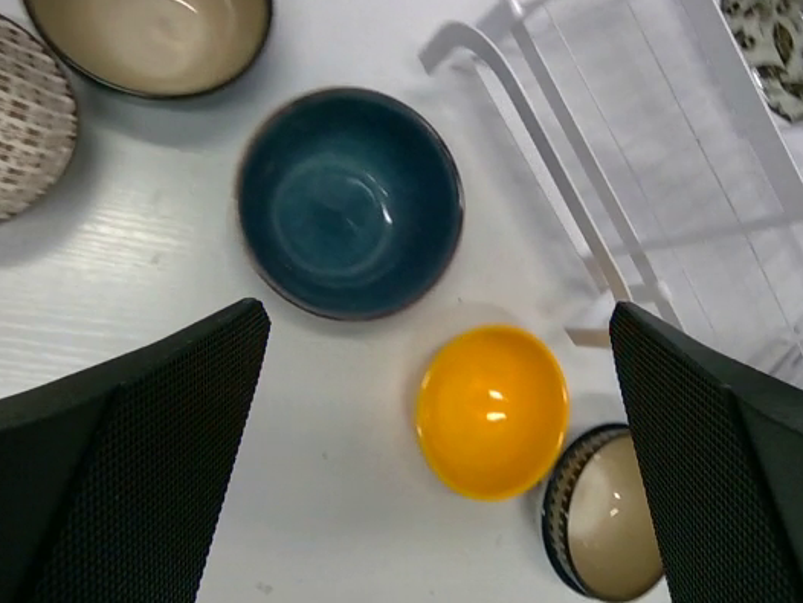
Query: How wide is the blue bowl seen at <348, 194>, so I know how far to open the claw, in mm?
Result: 134 millimeters
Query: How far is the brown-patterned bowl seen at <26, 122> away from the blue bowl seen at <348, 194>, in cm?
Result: 18.7 centimeters
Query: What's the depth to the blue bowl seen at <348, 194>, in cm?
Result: 41.2 centimeters
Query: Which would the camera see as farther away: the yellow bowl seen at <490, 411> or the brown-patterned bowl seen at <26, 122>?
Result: the yellow bowl
